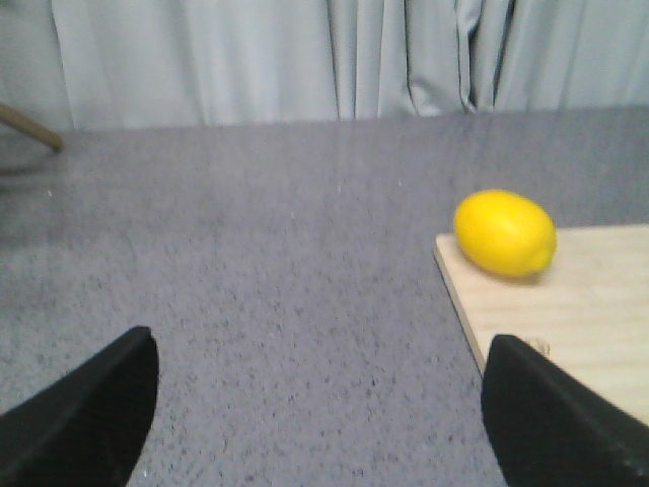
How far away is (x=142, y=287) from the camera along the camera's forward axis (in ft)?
1.461

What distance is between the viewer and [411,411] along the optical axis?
1.113ft

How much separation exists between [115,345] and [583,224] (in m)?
0.509

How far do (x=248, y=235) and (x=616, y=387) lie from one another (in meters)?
0.333

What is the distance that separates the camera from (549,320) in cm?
37.6

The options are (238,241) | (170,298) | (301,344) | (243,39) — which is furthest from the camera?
(243,39)

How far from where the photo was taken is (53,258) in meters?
0.483

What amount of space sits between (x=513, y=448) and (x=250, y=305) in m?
0.344

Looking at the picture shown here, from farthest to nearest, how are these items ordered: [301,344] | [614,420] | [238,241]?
[238,241]
[301,344]
[614,420]

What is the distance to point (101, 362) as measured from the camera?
8.8 centimetres

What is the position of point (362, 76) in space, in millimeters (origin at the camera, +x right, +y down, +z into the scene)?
(53, -209, 711)

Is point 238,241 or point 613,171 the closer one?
point 238,241

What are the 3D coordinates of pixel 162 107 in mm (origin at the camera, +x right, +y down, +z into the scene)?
(-231, -166, 715)

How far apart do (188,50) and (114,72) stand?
0.339 ft

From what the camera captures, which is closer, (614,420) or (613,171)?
(614,420)

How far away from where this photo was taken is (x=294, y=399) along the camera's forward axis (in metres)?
0.348

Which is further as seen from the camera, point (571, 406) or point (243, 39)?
point (243, 39)

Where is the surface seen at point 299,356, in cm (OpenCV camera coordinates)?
(-1.9, 10.1, 37.9)

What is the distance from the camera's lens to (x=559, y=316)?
1.245 feet

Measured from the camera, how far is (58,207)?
55.5 cm

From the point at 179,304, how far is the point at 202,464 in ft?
0.484

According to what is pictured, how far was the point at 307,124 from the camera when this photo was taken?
732mm

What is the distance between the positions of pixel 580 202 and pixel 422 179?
0.554ft
